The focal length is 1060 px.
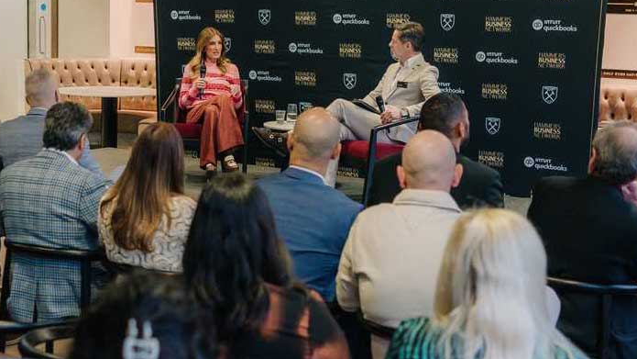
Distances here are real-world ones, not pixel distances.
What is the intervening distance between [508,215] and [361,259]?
1038 millimetres

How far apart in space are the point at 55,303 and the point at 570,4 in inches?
227

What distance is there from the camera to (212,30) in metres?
8.59

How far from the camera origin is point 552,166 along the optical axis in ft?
28.3

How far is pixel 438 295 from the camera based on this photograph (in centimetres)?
222

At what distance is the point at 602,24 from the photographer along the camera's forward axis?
8.35 m

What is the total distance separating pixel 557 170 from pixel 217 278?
6.67 meters

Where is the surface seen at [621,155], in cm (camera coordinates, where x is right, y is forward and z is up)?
(103, 371, 8)

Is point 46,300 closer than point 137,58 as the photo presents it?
Yes

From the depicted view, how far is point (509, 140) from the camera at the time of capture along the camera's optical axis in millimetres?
8828

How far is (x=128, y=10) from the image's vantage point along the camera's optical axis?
40.9 ft

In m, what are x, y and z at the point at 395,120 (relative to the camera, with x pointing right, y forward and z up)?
(0.55, 7.65, 0.42)

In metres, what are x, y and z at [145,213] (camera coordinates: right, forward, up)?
(-0.57, 3.47, -0.11)

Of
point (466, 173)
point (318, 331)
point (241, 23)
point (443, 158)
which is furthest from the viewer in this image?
point (241, 23)

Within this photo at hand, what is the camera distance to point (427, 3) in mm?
9092

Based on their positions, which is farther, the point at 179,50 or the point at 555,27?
the point at 179,50

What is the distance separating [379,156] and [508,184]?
5.72 ft

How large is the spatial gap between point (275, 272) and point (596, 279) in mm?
1658

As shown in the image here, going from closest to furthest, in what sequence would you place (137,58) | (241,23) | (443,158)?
(443,158), (241,23), (137,58)

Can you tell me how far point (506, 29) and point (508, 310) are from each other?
275 inches

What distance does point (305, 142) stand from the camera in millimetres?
3720

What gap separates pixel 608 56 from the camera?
10584 millimetres

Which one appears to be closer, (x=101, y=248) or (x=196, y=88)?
(x=101, y=248)
